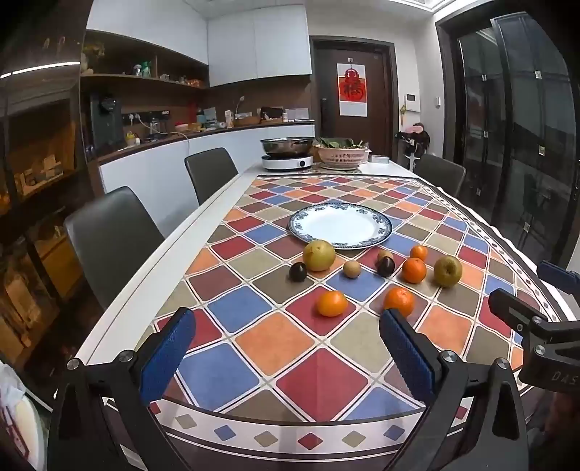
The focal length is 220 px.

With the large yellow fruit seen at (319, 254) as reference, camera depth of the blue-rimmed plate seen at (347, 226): farther.
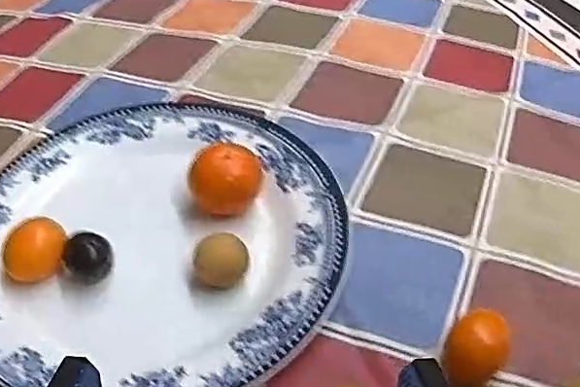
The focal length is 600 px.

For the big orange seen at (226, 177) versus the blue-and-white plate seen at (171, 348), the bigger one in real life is the blue-and-white plate.
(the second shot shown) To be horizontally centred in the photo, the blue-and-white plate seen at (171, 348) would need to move right.
